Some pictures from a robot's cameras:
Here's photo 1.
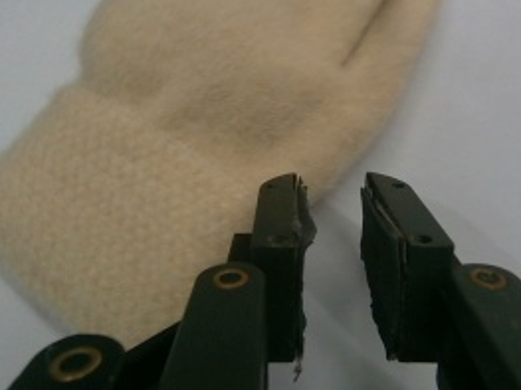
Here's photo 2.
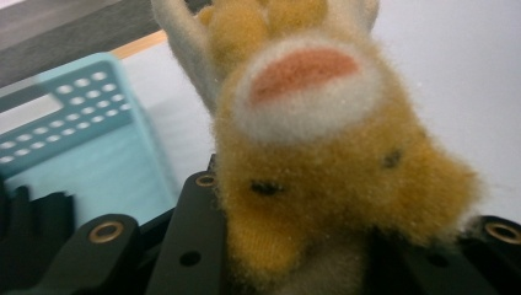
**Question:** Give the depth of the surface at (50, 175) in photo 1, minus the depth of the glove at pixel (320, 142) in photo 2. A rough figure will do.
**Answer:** 72 mm

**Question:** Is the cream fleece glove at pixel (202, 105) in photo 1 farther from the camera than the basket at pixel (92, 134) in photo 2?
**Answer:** No

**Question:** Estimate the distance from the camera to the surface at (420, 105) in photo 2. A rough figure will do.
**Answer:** 290 mm

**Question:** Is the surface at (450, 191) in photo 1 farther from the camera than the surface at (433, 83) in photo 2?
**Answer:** No

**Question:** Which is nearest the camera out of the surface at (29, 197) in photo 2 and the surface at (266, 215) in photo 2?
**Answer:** The surface at (266, 215) in photo 2

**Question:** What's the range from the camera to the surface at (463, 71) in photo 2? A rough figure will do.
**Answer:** 306 mm

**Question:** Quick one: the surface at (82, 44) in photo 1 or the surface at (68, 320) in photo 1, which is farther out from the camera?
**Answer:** The surface at (82, 44) in photo 1

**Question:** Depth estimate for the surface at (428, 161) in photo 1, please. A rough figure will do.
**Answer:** 128 mm

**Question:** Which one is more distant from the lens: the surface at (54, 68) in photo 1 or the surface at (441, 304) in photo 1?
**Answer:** The surface at (54, 68) in photo 1

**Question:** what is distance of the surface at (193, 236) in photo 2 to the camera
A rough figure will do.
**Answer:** 60 mm

